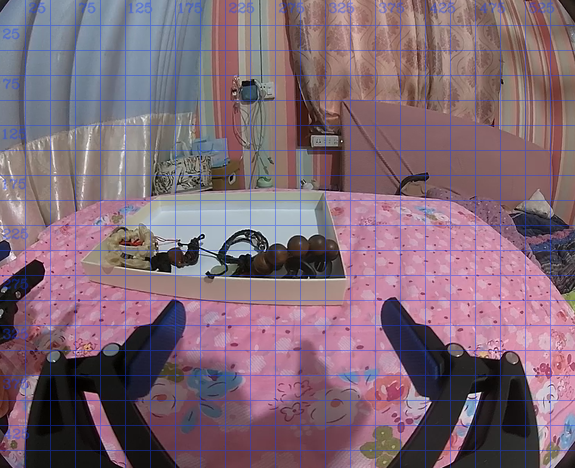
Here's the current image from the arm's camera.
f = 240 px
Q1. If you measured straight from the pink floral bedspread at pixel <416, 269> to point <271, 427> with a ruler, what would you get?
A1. 23.3 centimeters.

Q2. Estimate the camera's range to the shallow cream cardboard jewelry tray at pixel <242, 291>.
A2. 22.0 centimeters.

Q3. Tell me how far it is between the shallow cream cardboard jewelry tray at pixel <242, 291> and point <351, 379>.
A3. 12.7 centimeters.

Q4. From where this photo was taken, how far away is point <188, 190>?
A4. 88.1 centimeters.

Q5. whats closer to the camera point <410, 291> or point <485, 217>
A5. Point <410, 291>.

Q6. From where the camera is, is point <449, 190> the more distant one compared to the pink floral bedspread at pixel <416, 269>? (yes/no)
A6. Yes.

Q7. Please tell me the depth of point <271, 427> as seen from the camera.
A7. 11.8 centimeters.

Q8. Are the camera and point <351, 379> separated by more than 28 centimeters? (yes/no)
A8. No.

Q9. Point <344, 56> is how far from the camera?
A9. 93.4 centimeters.

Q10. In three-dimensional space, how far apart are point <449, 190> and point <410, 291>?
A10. 122.7 centimeters.

